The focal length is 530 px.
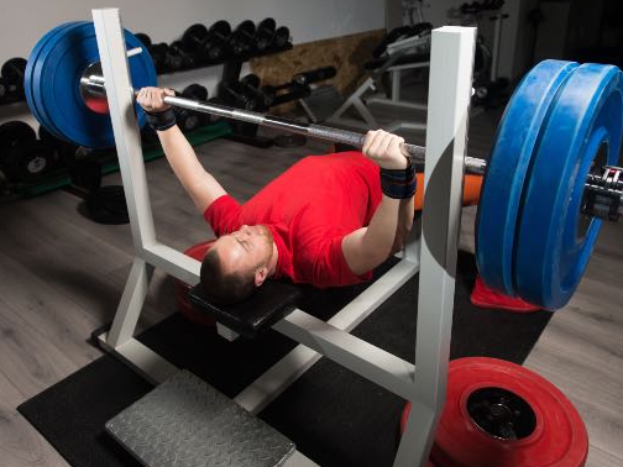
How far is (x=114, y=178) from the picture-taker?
9.78 ft

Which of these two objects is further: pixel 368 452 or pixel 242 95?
pixel 242 95

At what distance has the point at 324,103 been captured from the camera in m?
4.06

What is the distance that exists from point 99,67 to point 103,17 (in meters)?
0.38

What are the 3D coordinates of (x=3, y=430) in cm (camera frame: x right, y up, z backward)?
(-80, -51, -135)

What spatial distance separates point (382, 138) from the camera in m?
0.92

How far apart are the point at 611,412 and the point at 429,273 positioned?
2.65 ft

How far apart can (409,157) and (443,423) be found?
1.98 feet

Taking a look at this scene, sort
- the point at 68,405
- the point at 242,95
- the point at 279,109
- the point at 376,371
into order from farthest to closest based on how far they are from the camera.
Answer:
the point at 279,109 > the point at 242,95 > the point at 68,405 > the point at 376,371

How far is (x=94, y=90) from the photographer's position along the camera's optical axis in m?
1.52

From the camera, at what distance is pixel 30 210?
8.52ft

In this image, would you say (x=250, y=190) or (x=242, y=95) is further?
(x=242, y=95)

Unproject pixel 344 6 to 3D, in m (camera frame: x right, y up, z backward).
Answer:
(0.27, 1.88, -4.39)

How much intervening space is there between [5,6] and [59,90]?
1.53 meters

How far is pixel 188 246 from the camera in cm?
218

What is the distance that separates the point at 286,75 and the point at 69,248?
2430mm

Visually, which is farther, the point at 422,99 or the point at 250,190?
the point at 422,99

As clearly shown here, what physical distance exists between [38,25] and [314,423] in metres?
2.53

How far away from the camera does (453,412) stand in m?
1.18

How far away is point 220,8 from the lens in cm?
352

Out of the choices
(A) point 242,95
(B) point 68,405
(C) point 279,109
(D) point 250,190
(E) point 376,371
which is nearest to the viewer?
(E) point 376,371

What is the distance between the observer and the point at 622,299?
1.80m

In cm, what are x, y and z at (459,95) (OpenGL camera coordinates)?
(22, 20, -78)
